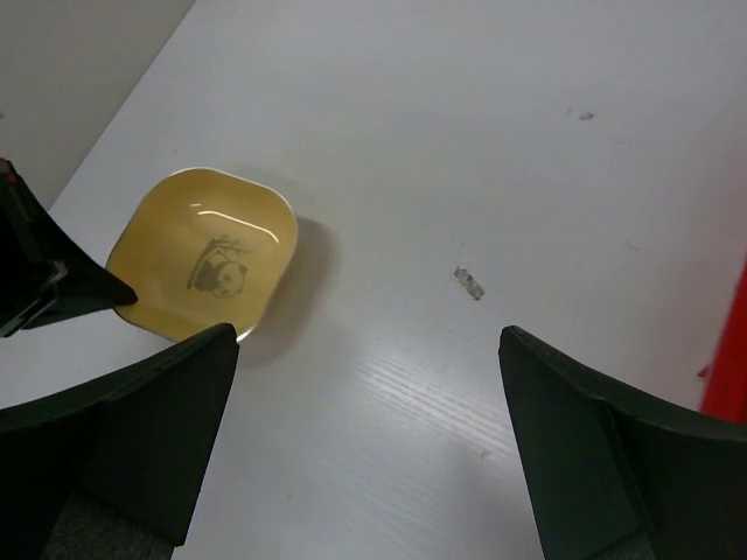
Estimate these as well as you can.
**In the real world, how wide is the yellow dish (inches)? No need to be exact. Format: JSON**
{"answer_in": 5}

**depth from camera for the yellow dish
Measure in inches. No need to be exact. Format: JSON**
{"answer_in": 16}

